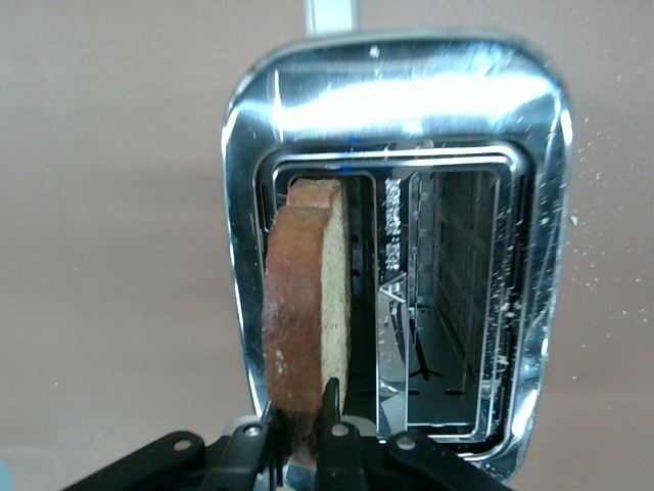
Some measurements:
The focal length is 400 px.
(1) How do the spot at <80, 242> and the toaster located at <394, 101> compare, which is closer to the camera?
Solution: The toaster located at <394, 101>
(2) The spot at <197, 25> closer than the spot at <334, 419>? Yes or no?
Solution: No
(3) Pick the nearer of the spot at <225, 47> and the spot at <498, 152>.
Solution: The spot at <498, 152>
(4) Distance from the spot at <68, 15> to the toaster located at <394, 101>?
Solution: Approx. 0.320 m
